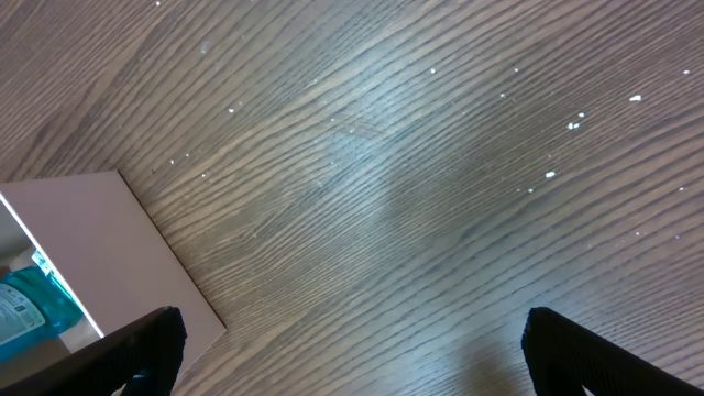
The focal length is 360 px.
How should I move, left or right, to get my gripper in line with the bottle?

left

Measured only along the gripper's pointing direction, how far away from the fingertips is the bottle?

18.2 cm

